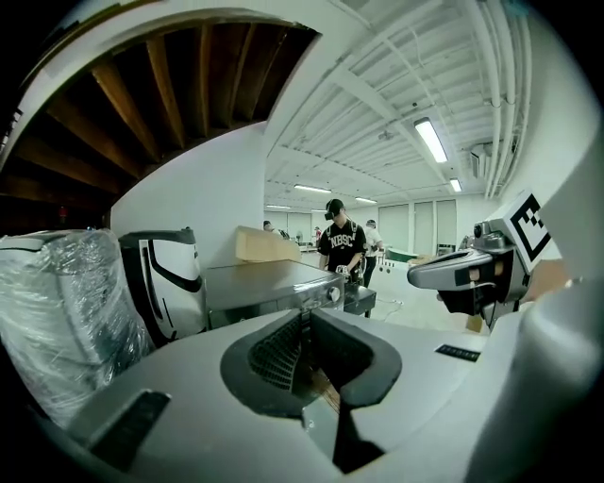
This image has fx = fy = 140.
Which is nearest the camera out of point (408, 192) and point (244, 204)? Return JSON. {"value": "point (244, 204)"}
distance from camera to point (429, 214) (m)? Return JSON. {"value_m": 4.21}
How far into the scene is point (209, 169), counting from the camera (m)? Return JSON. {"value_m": 1.24}
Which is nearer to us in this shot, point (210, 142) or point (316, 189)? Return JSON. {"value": "point (210, 142)"}
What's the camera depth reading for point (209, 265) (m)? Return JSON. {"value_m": 1.31}
